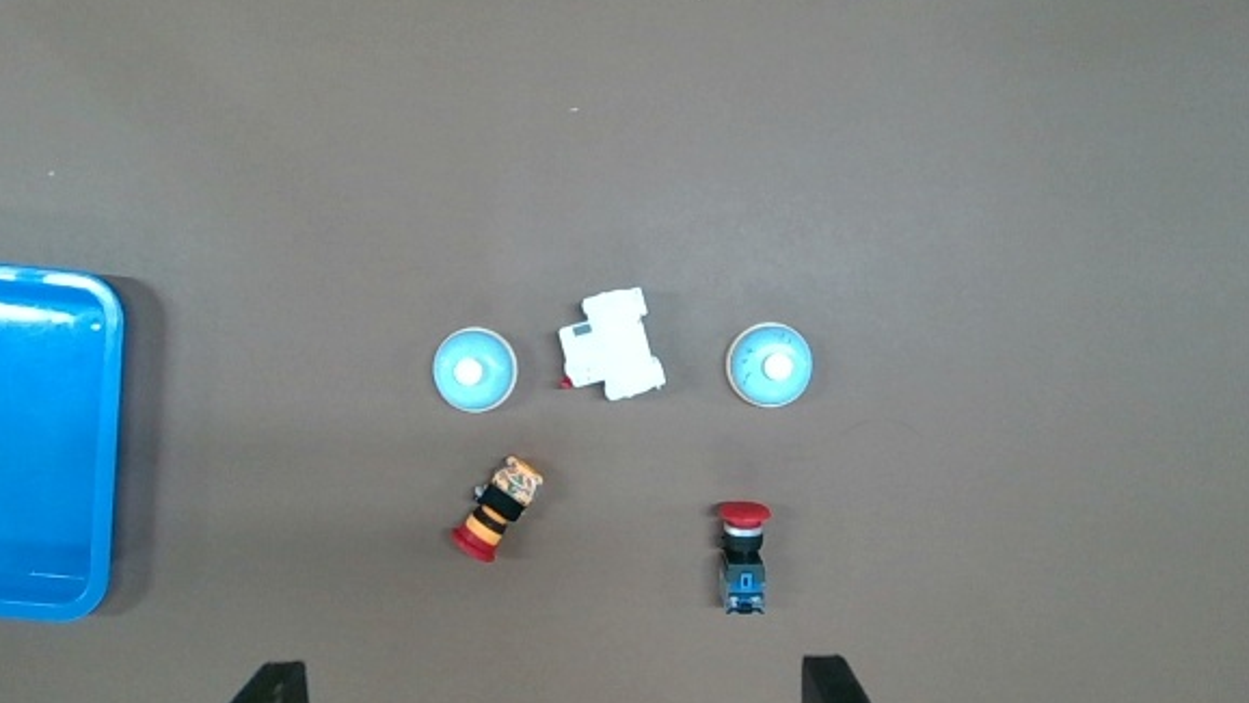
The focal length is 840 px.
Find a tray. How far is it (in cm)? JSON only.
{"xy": [11, 442], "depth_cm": 64.4}
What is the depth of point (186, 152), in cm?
63.9
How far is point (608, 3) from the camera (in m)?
0.634
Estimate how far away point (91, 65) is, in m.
0.636
